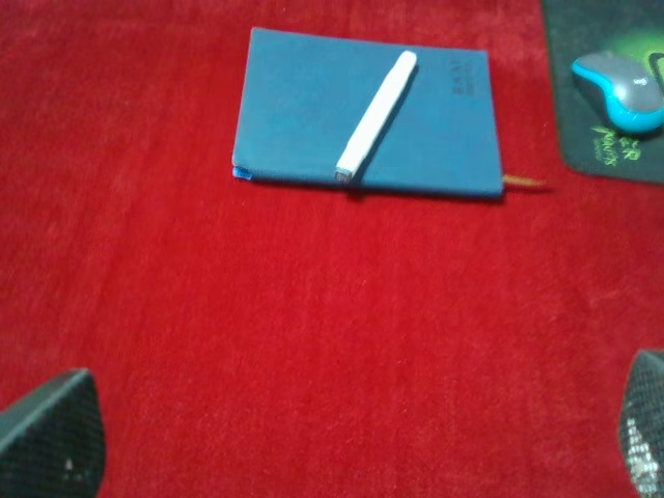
Check whether the camera can see a notebook. Answer: Yep.
Does the gap between the lens and the mouse exceed 90 cm? Answer: Nope.
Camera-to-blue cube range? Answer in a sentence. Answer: I don't see any blue cube in this image.
